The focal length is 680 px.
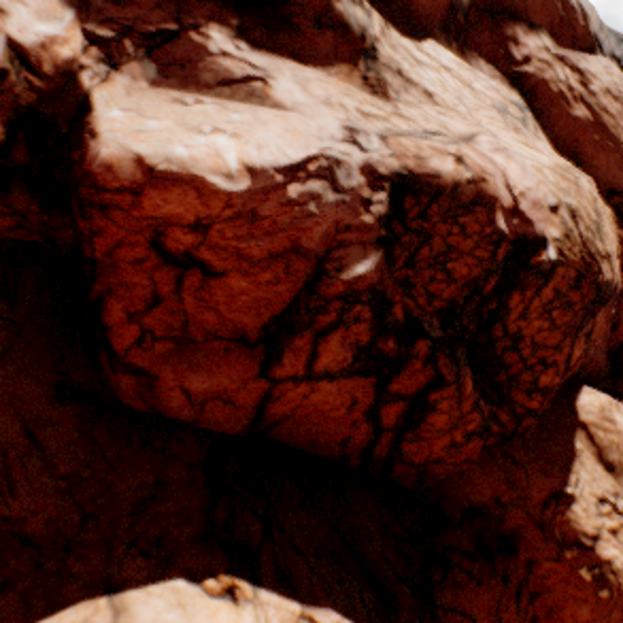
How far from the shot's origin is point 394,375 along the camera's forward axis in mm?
17400

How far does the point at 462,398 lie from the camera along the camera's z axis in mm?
18100

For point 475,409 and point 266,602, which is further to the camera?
point 475,409

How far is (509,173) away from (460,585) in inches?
439

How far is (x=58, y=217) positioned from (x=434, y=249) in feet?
29.2

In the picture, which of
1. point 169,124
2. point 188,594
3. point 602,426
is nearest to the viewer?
point 188,594

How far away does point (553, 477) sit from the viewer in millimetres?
21041

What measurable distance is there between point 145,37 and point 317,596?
1391 cm

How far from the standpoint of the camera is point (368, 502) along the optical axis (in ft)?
61.9

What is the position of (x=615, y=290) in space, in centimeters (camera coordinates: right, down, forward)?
(1054, -71, 2247)

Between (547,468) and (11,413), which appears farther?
(547,468)

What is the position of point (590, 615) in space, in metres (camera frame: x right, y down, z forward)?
(7.91, 8.31, 19.89)

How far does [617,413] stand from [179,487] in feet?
53.1

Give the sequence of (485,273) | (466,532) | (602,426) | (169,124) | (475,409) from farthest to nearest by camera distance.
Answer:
(602,426)
(466,532)
(475,409)
(485,273)
(169,124)

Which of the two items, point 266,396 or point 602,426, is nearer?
point 266,396

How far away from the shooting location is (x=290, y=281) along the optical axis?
16127 mm

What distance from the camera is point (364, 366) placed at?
17.2m

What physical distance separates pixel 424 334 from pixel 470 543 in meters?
6.83

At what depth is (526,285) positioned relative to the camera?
60.7ft

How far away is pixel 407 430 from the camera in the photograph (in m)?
18.7

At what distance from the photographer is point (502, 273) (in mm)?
18072

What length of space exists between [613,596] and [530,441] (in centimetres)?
463

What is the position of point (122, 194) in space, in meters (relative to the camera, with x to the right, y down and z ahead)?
(-3.76, -2.49, 14.44)
